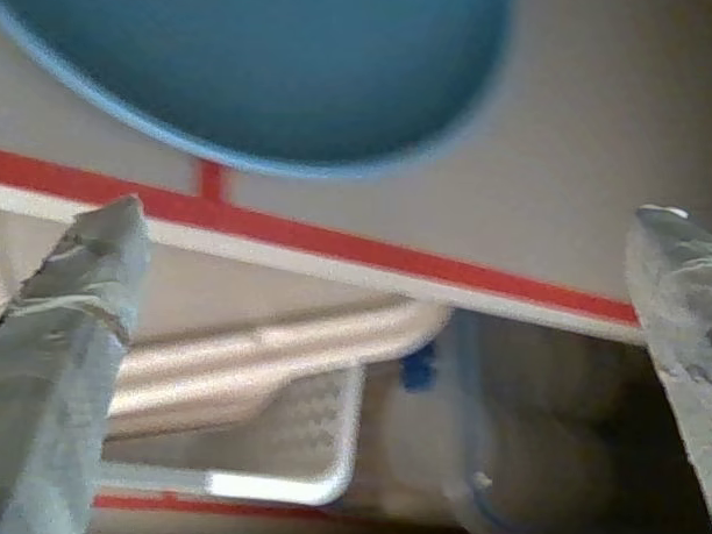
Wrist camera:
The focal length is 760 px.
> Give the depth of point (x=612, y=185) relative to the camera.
Approx. 31.2 centimetres
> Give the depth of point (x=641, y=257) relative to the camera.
Approx. 12.2 centimetres
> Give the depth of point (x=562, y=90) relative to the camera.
Approx. 31.1 centimetres
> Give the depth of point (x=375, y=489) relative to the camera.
Approx. 55.8 centimetres
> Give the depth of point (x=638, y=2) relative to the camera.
Approx. 35.8 centimetres
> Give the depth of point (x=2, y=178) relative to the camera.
Approx. 18.0 centimetres
